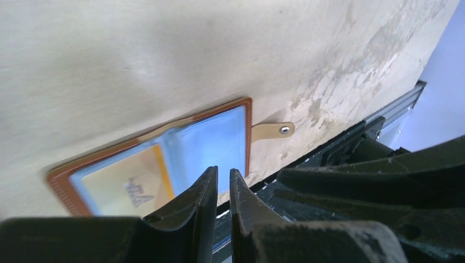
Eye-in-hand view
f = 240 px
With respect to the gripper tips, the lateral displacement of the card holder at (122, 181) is 7.4 cm left.
